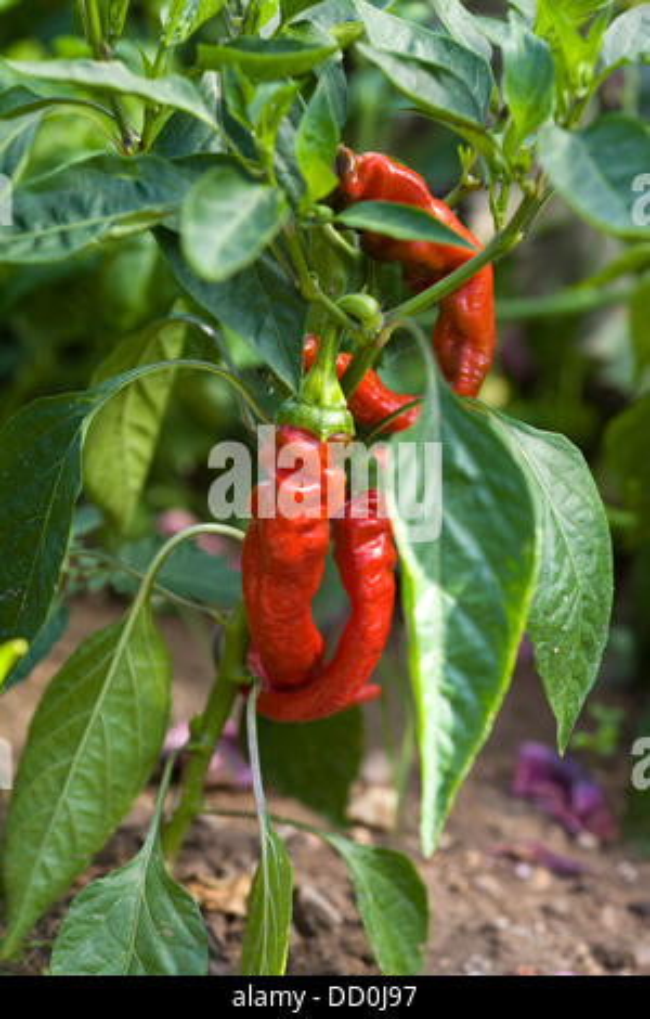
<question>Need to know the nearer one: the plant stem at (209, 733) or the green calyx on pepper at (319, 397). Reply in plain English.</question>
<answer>Should be the green calyx on pepper.</answer>
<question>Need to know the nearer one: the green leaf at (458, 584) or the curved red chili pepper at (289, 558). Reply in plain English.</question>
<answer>Should be the green leaf.</answer>
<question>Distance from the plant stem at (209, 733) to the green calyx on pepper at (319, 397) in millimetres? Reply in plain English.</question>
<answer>138 mm</answer>
